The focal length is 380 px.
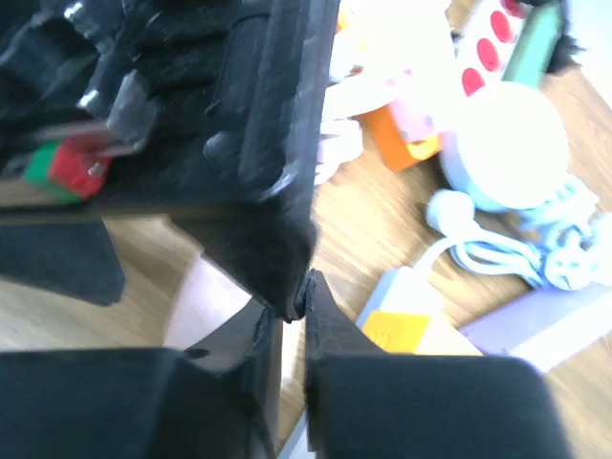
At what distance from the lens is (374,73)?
10.41 inches

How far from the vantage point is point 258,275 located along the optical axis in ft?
0.26

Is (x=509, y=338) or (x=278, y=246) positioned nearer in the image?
(x=278, y=246)

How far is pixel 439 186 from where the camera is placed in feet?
1.08

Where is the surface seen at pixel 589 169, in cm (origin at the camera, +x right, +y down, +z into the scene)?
(32.0, -7.1, 42.4)

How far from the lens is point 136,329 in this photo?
0.22 metres

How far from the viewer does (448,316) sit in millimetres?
312

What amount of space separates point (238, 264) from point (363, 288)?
220mm

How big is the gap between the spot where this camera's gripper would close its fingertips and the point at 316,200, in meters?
0.14

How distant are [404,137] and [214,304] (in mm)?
182

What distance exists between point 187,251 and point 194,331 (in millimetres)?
49

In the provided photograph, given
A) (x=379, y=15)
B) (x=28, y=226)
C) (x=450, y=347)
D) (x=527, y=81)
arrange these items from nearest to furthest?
(x=28, y=226), (x=450, y=347), (x=379, y=15), (x=527, y=81)

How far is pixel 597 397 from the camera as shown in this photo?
14.68 inches

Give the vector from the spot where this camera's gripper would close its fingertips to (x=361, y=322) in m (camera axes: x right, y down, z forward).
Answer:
(0.044, 0.046, 0.123)

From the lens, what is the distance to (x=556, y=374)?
355 mm

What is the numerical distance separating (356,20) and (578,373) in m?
0.38

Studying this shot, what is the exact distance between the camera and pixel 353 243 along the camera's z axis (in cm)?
28.4

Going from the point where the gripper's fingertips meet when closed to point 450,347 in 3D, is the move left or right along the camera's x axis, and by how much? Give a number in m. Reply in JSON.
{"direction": "right", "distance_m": 0.091}

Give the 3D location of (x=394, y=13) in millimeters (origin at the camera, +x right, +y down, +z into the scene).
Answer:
(61, -154, 263)

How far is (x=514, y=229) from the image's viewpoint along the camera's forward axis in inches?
14.03

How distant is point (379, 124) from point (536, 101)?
0.454ft

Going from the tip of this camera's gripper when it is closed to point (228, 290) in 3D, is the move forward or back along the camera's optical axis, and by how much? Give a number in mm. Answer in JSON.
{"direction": "forward", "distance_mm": 92}

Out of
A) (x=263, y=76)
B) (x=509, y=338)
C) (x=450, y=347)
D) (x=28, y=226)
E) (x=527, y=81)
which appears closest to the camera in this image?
(x=263, y=76)

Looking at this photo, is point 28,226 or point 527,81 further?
point 527,81

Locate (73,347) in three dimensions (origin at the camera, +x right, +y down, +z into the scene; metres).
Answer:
(-0.127, 0.063, 0.203)

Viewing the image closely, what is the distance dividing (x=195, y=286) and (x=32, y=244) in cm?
12.6

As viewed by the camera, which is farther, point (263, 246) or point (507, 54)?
point (507, 54)
